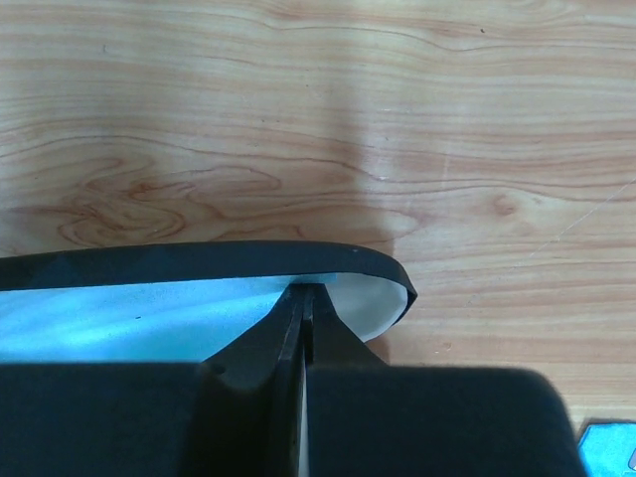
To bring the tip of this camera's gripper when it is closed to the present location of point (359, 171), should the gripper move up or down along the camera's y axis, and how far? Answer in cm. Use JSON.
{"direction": "up", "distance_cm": 4.2}

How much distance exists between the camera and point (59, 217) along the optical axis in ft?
0.51

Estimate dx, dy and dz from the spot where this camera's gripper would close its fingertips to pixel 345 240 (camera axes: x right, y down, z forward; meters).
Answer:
(0.013, -0.018, 0.008)

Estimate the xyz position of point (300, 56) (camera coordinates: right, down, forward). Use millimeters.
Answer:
(-5, -58, 136)

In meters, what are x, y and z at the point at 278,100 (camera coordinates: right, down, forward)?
(-0.013, -0.045, 0.141)

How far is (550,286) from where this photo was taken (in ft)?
0.54

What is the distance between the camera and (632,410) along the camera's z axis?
0.599ft

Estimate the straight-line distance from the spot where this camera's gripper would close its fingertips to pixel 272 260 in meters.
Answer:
0.03

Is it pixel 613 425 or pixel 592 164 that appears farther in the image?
pixel 613 425

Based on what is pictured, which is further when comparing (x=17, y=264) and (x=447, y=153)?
(x=447, y=153)

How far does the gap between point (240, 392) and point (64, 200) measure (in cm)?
14.1

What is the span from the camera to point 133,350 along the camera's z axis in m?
0.16

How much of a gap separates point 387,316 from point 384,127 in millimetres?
67

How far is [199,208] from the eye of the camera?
6.02 inches

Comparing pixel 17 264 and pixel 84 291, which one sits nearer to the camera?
pixel 17 264

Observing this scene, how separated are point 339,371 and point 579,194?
15.2 cm

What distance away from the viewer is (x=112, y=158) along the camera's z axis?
0.15m

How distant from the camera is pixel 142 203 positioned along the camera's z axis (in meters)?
0.15

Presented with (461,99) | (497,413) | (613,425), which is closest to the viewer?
(497,413)

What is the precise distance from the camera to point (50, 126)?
0.14 metres

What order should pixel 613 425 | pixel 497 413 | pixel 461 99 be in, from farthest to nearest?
pixel 613 425 → pixel 461 99 → pixel 497 413

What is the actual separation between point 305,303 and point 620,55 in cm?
12.9

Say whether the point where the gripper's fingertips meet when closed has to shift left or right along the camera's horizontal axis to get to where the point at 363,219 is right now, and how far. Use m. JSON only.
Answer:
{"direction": "right", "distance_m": 0.020}

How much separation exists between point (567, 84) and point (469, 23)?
39 millimetres

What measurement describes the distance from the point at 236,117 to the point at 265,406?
0.375ft

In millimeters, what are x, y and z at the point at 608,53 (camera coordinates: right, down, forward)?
(95, -60, 135)

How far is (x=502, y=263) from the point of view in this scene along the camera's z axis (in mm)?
160
